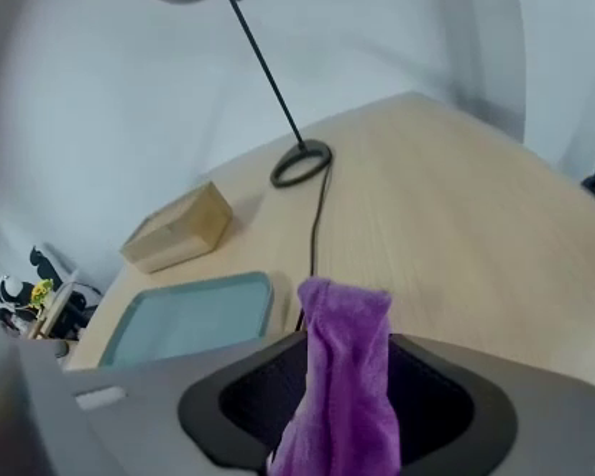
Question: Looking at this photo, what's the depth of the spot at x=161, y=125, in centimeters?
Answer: 81.7 centimeters

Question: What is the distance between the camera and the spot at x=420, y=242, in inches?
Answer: 7.6 inches

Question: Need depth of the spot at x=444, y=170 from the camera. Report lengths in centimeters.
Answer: 24.8 centimeters

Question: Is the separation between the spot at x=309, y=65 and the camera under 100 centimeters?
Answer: Yes

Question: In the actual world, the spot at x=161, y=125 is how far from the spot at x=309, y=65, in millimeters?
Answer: 647 millimeters

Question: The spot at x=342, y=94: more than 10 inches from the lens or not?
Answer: Yes

